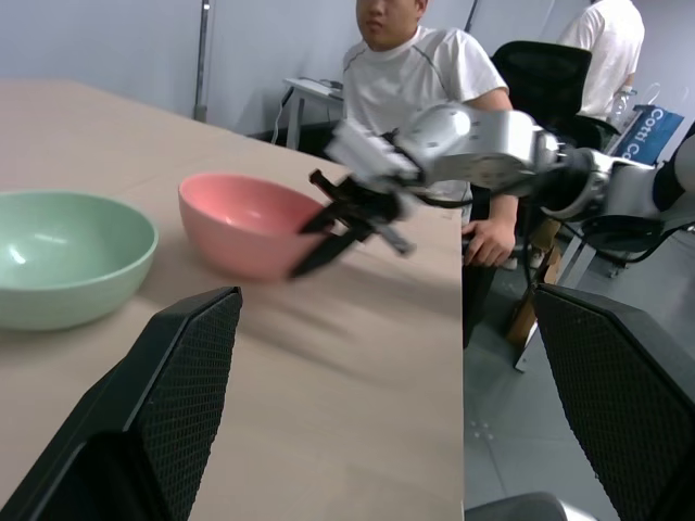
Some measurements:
the surface at 502,241 further than 140 centimeters from cam
Reply YES or NO.
NO.

Give me the direct distance from the surface at 463,37 to the surface at 182,426. [centimeters] Reply in plain English.
Looks like 108.5 centimeters.

Estimate the distance between the camera and the surface at 463,37. [centimeters] Reply in plain English.
About 96.5 centimeters from the camera.

